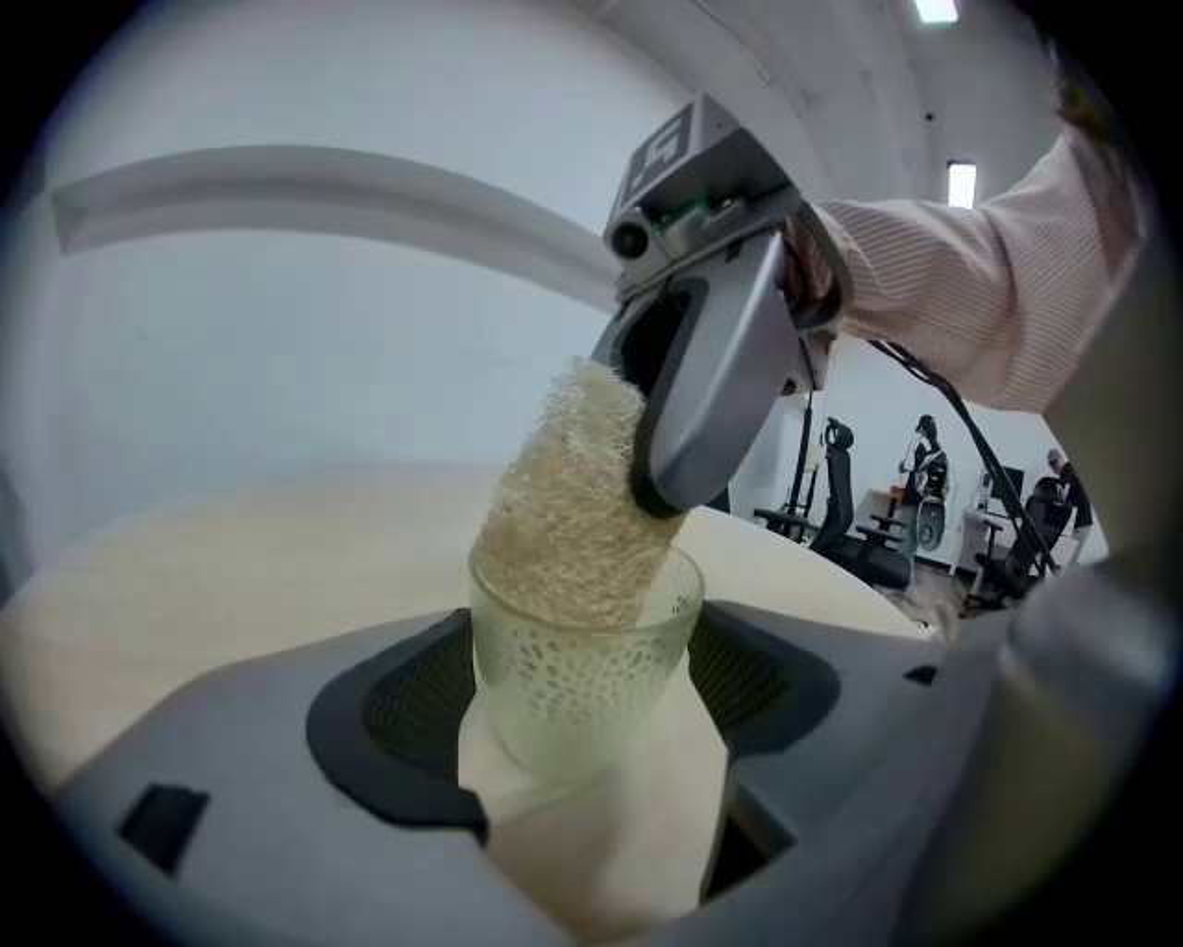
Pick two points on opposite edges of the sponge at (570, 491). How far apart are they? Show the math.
True span ~ 6.0 cm
Opposite edges: (512, 463), (672, 541)
Span in pixels = sqrt((672 - 512)**2 + (541 - 463)**2) = 178 px
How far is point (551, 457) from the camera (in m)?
0.085
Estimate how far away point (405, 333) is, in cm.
55.3
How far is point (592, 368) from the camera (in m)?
0.090
